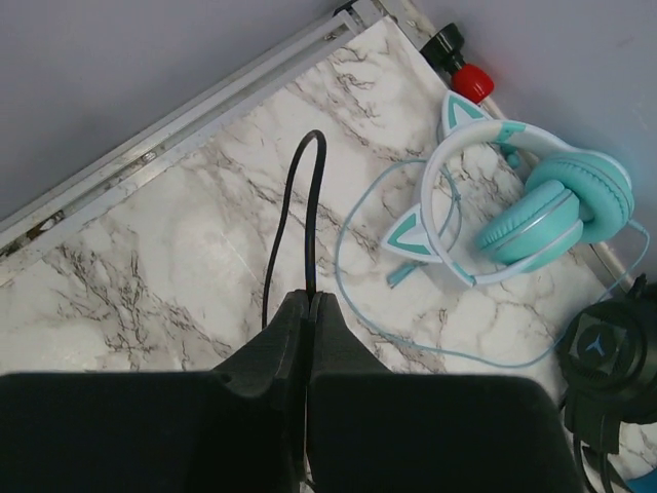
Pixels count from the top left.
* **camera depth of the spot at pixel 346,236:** 35.6 cm
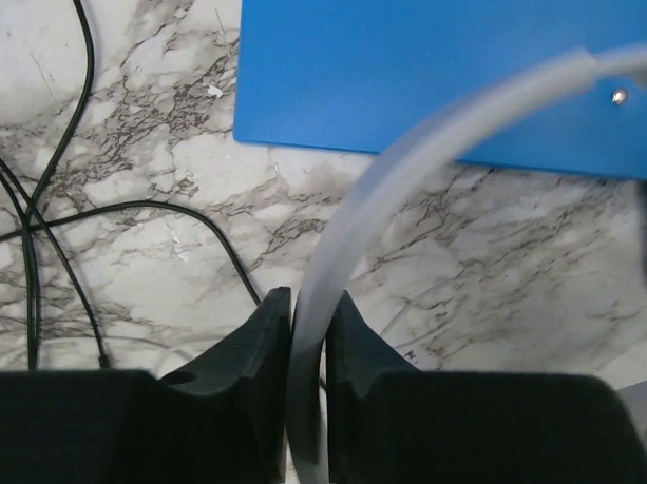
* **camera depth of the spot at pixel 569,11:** 21.0 cm
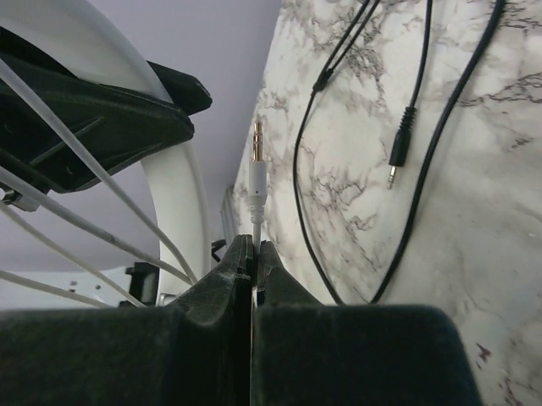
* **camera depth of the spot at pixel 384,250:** 19.7 cm
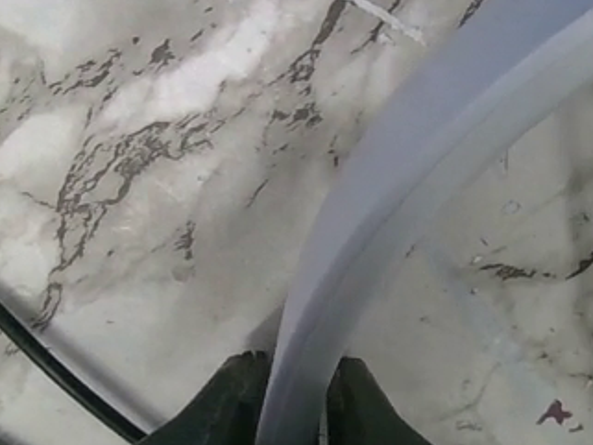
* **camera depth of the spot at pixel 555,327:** 14.3 cm
